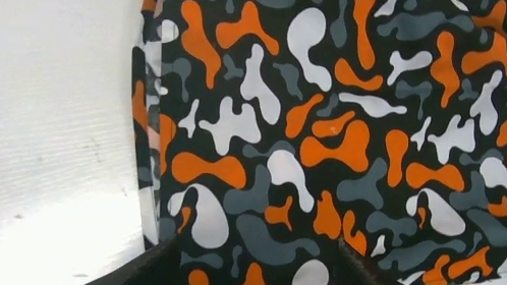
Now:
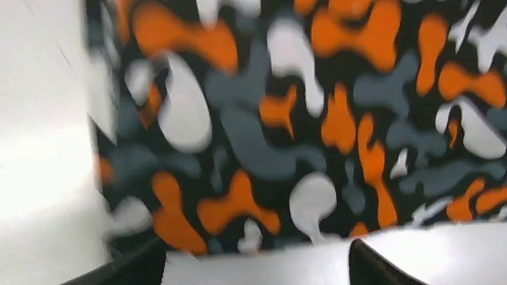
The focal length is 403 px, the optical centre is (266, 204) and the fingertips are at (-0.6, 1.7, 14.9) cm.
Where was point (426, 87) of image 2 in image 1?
[395, 181]
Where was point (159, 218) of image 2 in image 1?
out of view
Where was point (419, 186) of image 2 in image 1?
[395, 263]
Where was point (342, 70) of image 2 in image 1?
[327, 177]
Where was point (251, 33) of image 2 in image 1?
[255, 159]
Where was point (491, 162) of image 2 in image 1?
[453, 238]
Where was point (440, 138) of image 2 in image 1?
[411, 221]
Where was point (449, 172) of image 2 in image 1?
[418, 250]
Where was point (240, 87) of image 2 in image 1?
[249, 198]
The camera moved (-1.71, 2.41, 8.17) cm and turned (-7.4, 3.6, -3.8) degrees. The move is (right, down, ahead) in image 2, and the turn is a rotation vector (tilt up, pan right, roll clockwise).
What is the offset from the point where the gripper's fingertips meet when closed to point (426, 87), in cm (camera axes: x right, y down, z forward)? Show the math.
Match in image 1: (395, 181)
Lens distortion: small
Without the rotation = (395, 181) rotated by (7.4, -3.6, 3.8) degrees = (372, 137)
Parallax in x = 372 - 426 = -54 px
Pixels from centre = 372 - 266 = 106 px
Depth = (focal length * move right - pixels from centre * move ahead) / parallax = (403 * (-1.71) - 106 * 8.17) / (-54) = (-689.13 - 866.02) / (-54) = -1555.15 / (-54) = 28.8 cm
Right of the camera ~ 11.6 cm
Down from the camera ~ -8.6 cm
Offset = (right, down, depth) - fingertips = (11.6, -8.6, 28.8) - (-0.6, 1.7, 14.9) = (12.2, -10.3, 13.9) cm
Is that point where the fingertips would close? no
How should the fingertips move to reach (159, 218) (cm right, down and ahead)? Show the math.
Match in image 1: out of view, so can't triangulate
Estimated depth ~ 23.8 cm
Right of the camera = (x - centre x) * depth / focal length = (159 - 266) * 23.8 / 403 = -6.3 cm
Down from the camera = (y - centre y) * depth / focal length = (218 - 204) * 23.8 / 403 = 0.8 cm
Offset = (right, down, depth) - fingertips = (-6.3, 0.8, 23.8) - (-0.6, 1.7, 14.9) = (-5.7, -0.9, 8.9) cm
Is that point where the fingertips would close? no
